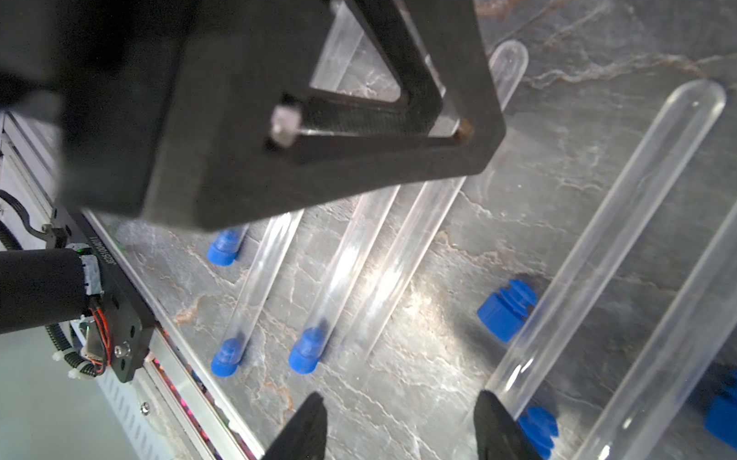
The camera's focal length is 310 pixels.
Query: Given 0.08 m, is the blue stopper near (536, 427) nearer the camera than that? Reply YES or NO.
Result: NO.
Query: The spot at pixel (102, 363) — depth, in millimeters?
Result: 301 mm, roughly.
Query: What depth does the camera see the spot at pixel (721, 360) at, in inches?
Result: I'd say 3.4 in.
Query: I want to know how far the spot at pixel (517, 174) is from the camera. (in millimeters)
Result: I'd estimate 118 mm.
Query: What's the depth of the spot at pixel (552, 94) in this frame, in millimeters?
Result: Approximately 111 mm.
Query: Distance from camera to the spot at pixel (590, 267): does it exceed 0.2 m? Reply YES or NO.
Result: NO.
